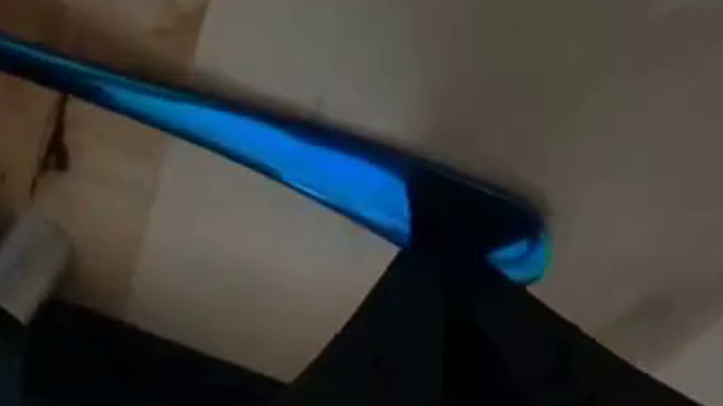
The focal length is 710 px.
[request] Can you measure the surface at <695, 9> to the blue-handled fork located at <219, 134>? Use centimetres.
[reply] Around 7.0 centimetres.
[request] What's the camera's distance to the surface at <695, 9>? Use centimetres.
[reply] I'd say 8.8 centimetres.
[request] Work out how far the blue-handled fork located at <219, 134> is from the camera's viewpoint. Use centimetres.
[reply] The camera is 11.1 centimetres from the blue-handled fork located at <219, 134>.
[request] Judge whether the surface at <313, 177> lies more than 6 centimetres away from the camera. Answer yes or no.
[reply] yes
